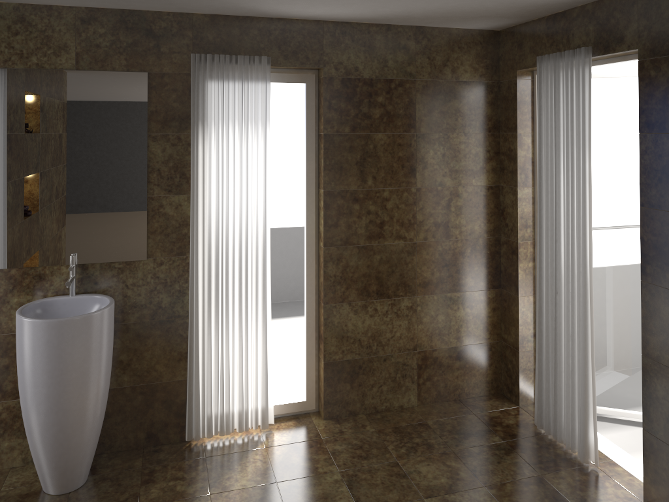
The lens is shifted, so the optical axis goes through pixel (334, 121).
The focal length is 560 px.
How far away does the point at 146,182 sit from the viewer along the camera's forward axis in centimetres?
324

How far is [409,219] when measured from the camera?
12.2 ft

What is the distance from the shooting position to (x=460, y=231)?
3812 millimetres

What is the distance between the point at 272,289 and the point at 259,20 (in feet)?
11.6

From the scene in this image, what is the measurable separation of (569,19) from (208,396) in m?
3.01

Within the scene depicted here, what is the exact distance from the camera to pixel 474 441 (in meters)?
3.27

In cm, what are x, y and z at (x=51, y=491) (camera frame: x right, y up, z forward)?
(-140, -183, 279)

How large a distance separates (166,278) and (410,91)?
190 cm

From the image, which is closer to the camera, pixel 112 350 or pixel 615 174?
pixel 112 350

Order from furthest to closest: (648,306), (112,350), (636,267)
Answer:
(636,267), (112,350), (648,306)

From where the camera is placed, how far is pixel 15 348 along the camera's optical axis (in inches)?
120

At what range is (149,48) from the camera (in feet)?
10.7

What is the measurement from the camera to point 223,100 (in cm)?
334

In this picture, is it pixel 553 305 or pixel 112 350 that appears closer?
pixel 112 350

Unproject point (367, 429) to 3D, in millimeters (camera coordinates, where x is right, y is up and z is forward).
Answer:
(199, -1860, 3403)

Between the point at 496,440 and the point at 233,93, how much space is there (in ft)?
8.35

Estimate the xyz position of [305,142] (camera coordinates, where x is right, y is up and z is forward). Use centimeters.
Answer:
(-19, -14, 364)

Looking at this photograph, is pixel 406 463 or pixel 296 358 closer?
pixel 406 463

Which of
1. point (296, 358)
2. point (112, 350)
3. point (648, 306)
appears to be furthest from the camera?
point (296, 358)

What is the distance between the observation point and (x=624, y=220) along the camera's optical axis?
359 cm

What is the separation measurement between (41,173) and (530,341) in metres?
3.18

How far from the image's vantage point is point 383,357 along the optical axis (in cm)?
364

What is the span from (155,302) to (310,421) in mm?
1230
